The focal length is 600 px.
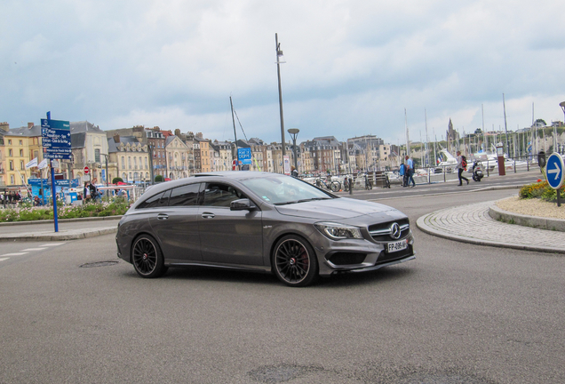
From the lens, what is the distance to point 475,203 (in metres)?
19.4

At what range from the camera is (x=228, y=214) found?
8.38 meters

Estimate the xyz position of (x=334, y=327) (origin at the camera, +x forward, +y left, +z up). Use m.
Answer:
(5.58, -0.48, -1.25)

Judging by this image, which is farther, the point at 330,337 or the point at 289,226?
the point at 289,226

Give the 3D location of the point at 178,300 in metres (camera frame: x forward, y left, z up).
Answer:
(7.42, 1.28, -1.34)

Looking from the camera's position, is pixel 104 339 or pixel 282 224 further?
pixel 282 224

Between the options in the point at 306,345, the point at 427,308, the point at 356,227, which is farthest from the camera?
the point at 356,227

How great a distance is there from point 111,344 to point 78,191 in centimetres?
5679

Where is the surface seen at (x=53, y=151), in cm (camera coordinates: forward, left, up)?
(1920, 728, 129)

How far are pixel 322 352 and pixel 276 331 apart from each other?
0.85 metres

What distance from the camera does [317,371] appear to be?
4.38 metres

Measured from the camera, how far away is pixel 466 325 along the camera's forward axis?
5328 millimetres

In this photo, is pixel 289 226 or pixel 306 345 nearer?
pixel 306 345

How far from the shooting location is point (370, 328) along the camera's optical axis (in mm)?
5445

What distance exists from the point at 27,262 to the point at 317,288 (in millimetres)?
7530

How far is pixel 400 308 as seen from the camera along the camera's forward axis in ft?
20.1

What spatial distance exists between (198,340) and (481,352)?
8.02ft

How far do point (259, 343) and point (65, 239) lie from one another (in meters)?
14.1

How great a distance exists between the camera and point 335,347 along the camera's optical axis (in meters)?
4.95

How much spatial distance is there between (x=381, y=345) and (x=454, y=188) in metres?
26.8

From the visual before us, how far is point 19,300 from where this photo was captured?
8086 millimetres

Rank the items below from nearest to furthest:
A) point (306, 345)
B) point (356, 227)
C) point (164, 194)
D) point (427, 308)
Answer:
1. point (306, 345)
2. point (427, 308)
3. point (356, 227)
4. point (164, 194)

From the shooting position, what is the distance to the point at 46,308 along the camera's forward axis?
7363 millimetres
